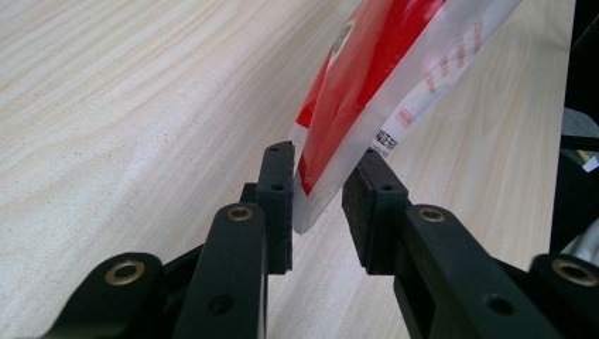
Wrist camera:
pixel x=462, y=136 z-depth: 22 centimeters.
more remote of pixel x=279, y=71 and pixel x=345, y=222: Pixel x=279, y=71.
pixel x=164, y=173 z-depth: 15 centimeters.
pixel x=428, y=192 camera range: 19 centimeters.
